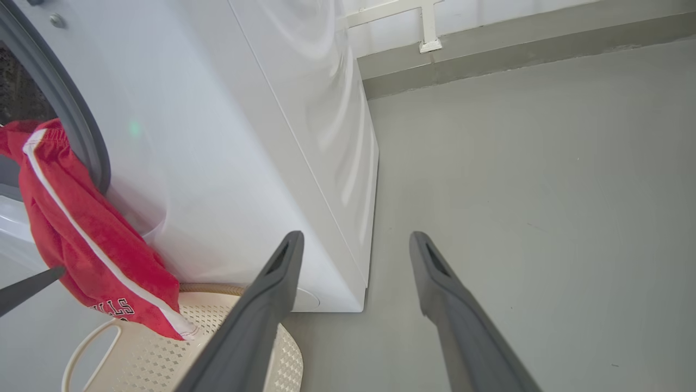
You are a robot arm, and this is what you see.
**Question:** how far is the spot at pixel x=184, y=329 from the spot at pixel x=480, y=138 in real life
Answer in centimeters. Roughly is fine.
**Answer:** 72 cm.

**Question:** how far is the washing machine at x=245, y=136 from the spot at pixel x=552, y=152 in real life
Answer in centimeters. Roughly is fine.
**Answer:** 63 cm.

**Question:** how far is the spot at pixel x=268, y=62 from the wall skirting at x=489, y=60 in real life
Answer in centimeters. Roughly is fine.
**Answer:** 88 cm.

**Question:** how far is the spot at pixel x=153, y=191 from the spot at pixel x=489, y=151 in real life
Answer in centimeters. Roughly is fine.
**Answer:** 64 cm.

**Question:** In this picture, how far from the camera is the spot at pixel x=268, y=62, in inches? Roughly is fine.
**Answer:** 8 in.

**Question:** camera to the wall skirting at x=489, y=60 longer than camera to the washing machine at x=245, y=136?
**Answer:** Yes.

